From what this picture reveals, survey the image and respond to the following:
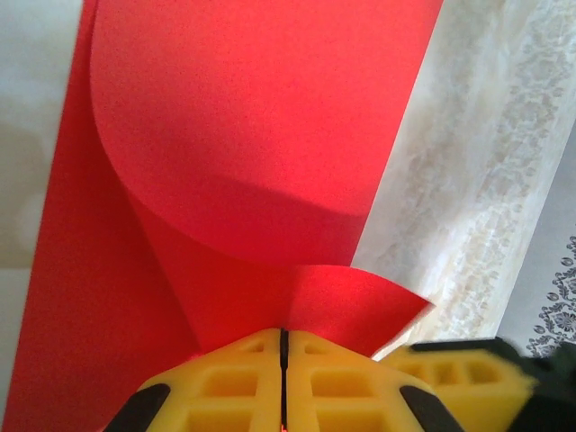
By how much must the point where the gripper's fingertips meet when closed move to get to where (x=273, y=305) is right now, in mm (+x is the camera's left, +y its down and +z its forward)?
(3, -11, 1)

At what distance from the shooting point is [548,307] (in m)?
0.542

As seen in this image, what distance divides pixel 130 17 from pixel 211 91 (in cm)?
2.0

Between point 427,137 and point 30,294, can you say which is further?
point 427,137

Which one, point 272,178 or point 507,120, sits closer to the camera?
point 272,178

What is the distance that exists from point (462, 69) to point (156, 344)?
165mm

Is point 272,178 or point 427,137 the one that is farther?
point 427,137

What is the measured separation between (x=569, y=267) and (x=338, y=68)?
598 millimetres

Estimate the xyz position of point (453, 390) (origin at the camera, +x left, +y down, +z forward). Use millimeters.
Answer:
(-57, 57, 116)

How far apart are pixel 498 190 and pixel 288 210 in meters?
0.236

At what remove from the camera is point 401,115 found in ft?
0.428

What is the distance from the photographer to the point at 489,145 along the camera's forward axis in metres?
0.219

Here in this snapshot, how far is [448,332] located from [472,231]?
9.8 cm

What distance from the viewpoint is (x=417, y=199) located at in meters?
0.166

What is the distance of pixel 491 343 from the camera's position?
0.132 metres

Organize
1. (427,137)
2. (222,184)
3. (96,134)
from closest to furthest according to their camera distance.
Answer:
1. (96,134)
2. (222,184)
3. (427,137)

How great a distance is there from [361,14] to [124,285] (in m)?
0.093

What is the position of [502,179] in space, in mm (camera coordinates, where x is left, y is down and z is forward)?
(-169, -30, 269)

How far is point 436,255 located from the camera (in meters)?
0.211

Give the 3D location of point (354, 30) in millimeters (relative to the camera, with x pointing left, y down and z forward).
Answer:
(-20, -53, 98)

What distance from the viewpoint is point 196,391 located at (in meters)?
0.063

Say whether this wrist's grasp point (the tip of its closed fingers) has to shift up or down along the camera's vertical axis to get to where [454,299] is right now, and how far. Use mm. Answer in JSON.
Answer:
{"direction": "down", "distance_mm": 30}

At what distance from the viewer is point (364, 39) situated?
0.102m

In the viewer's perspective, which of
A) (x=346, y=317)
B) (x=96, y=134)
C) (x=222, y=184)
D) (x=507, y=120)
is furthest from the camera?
(x=507, y=120)

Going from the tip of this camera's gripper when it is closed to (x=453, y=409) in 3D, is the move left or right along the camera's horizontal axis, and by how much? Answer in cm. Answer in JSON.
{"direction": "right", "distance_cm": 5.5}

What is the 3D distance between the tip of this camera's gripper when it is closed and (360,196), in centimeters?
6.0

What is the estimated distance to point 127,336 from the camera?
0.076 metres
